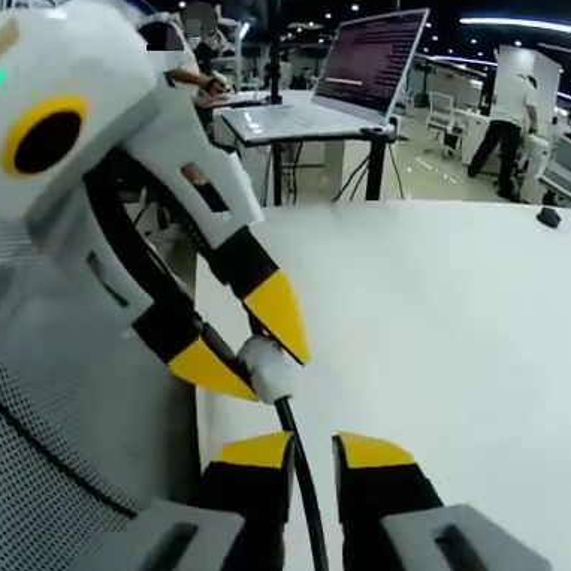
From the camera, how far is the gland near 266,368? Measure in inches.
From the lens, the gland near 266,368 is about 5.3 in away.
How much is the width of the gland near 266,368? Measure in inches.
The width of the gland near 266,368 is 0.8 in.
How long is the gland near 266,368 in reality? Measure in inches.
Measured along its longest side, the gland near 266,368 is about 1.2 in.
